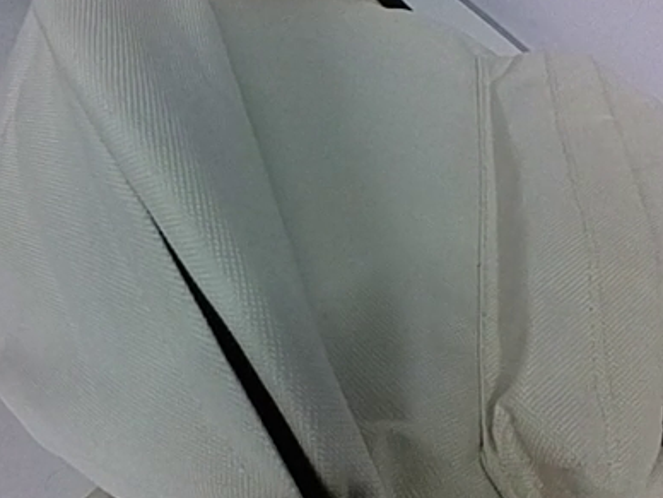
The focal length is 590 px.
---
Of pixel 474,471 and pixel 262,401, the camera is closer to pixel 262,401.
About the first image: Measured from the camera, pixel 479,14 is fifty-nine centimetres away.
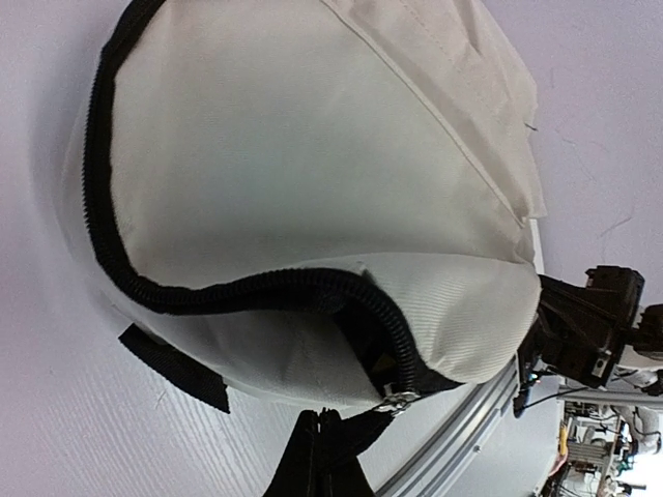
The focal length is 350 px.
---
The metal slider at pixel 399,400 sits ten centimetres from the camera.
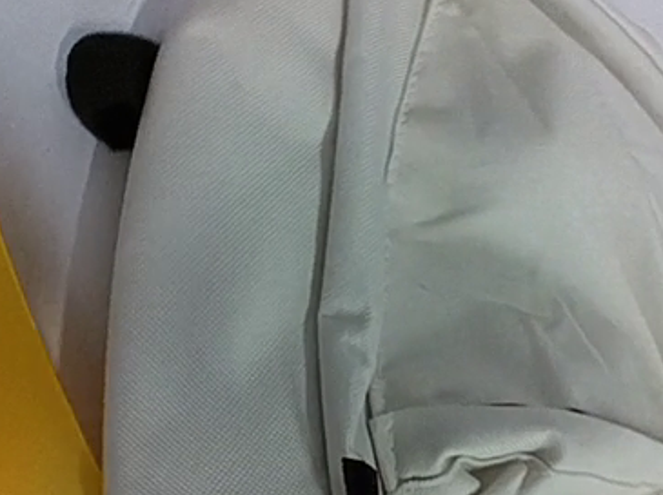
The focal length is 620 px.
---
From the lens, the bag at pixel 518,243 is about twenty centimetres away.
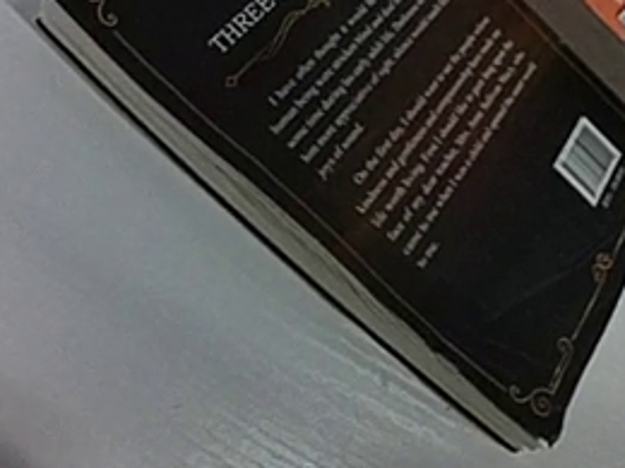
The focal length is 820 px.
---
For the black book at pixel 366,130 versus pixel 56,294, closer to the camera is pixel 56,294.
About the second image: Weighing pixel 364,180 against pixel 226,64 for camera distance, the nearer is pixel 226,64.
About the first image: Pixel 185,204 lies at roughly eleven centimetres from the camera.
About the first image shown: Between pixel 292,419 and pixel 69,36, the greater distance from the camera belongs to pixel 69,36.
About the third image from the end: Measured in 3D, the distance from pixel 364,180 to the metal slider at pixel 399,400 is fifteen centimetres.
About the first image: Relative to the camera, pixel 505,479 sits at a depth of twenty-two centimetres.
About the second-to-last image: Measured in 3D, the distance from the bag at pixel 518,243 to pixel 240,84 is eleven centimetres.
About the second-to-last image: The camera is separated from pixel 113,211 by sixteen centimetres.
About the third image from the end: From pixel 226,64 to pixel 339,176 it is ten centimetres.
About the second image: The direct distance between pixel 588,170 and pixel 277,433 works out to seventy-four centimetres.
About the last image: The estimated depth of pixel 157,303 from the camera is twenty-three centimetres.
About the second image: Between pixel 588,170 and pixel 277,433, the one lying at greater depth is pixel 588,170.
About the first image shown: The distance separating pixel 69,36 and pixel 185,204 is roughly five centimetres.
